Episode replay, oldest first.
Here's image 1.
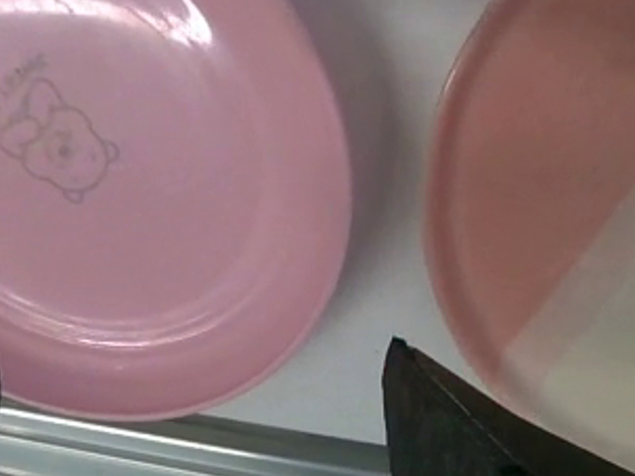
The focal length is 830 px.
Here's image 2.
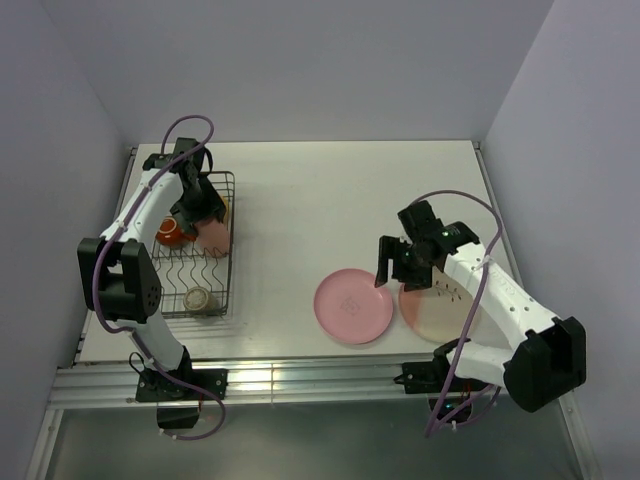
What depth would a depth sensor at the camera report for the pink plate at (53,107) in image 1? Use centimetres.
26.0 centimeters.
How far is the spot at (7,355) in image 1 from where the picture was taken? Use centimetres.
30.4 centimeters.
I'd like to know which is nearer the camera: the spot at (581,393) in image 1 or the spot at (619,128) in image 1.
The spot at (619,128) in image 1.
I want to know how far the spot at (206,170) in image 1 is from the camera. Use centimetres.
26.2 centimeters.
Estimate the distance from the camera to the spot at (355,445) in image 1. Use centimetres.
31.7 centimeters.
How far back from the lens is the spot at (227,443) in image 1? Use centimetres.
32.7 centimeters.
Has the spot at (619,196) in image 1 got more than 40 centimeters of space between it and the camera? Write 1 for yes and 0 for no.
0
